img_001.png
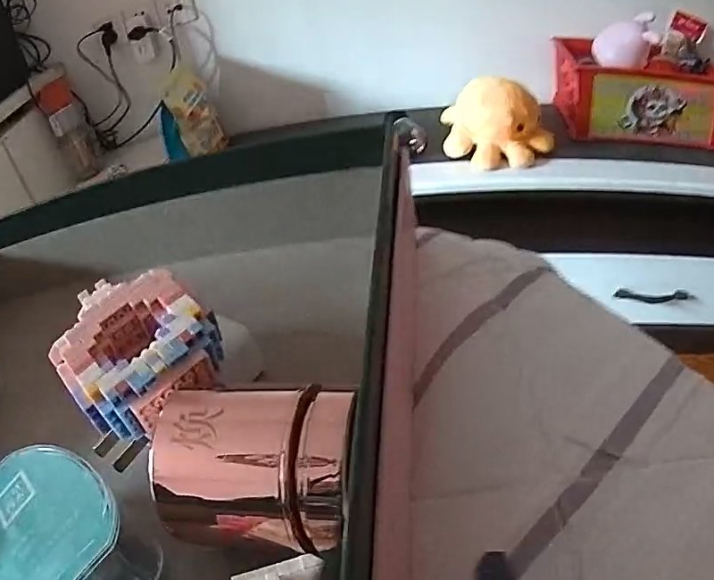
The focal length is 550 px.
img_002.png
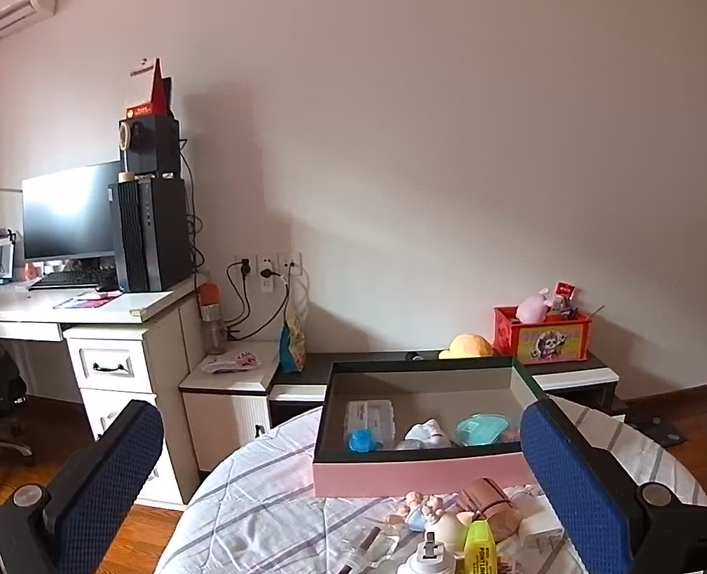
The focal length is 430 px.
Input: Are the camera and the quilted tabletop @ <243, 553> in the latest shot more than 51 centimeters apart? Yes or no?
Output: No
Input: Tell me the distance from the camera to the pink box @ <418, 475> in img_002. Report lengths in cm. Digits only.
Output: 40.9
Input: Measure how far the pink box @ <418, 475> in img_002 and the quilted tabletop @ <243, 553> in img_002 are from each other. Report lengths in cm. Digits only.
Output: 19.0
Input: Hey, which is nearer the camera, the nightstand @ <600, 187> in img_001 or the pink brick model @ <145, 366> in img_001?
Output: pink brick model
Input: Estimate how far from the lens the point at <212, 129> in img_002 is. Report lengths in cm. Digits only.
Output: 150.8
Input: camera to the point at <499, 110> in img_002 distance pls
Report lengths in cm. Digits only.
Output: 147.1
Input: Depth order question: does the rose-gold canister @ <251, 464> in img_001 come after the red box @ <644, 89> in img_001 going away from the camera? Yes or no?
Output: No
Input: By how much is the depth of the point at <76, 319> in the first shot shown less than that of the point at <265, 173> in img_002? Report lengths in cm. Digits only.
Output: 128.1
